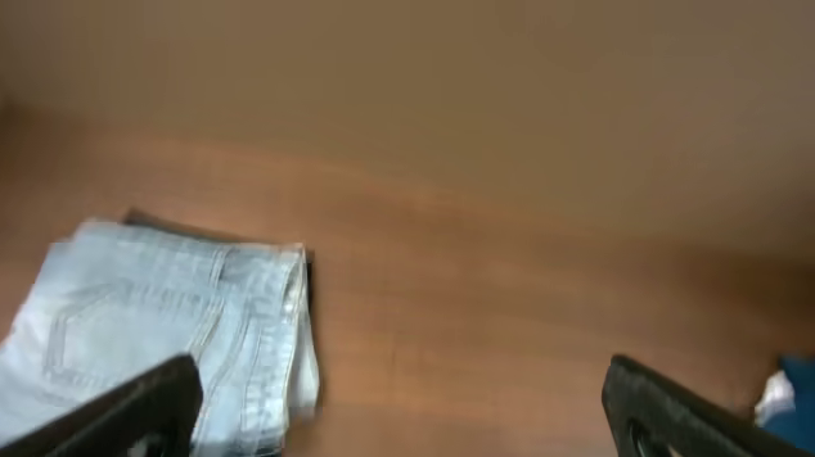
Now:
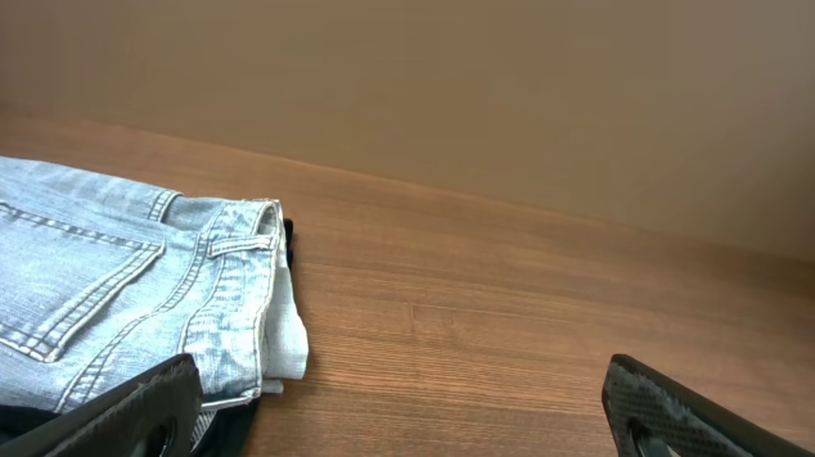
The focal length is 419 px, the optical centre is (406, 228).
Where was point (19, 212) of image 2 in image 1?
[131, 283]
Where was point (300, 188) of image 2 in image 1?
[324, 201]
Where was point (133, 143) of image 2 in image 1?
[188, 157]
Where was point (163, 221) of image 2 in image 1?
[221, 277]
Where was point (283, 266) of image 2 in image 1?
[303, 315]
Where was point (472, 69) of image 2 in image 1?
[479, 102]
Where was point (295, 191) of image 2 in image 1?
[318, 208]
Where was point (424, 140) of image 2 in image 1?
[434, 154]
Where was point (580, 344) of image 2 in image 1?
[524, 365]
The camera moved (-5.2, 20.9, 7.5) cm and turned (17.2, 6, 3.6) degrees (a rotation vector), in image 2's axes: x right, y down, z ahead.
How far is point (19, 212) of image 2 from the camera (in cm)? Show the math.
Match in image 1: (131, 283)
Lens distortion: small
Without the rotation = (131, 283) rotated by (-17.2, -6, -3.6) degrees = (39, 455)
Parallax in y = 455 − 212 = 243 px
Pixels from centre = 455 − 228 = 227 px
Depth = (focal length × move down − pixels from centre × move ahead) ÷ parallax = (419 × 20.9 − 227 × 7.5) ÷ 243 = (8757.1 − 1702.5) ÷ 243 = 7054.6 ÷ 243 = 29.0 cm
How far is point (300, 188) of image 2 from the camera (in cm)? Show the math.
Match in image 1: (324, 201)
Lens distortion: small
Without the rotation = (324, 201) rotated by (-17.2, -6, -3.6) degrees = (276, 337)
Parallax in y = 337 − 188 = 149 px
Pixels from centre = 337 − 228 = 109 px
Depth = (focal length × move down − pixels from centre × move ahead) ÷ parallax = (419 × 20.9 − 109 × 7.5) ÷ 149 = (8757.1 − 817.5) ÷ 149 = 7939.6 ÷ 149 = 53.3 cm
